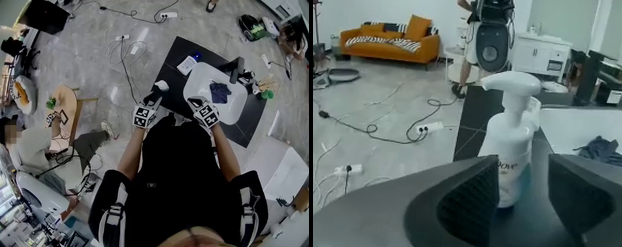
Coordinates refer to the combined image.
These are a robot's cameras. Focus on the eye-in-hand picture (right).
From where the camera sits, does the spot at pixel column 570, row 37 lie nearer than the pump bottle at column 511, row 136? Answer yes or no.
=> no
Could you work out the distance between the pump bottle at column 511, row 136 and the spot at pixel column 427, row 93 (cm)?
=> approximately 203 cm
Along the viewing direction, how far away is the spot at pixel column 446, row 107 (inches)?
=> approximately 73 in
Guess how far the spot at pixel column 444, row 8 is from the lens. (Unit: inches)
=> approximately 101 in
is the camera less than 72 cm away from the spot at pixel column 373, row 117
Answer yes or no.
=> no
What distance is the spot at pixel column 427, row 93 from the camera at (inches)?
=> approximately 81 in
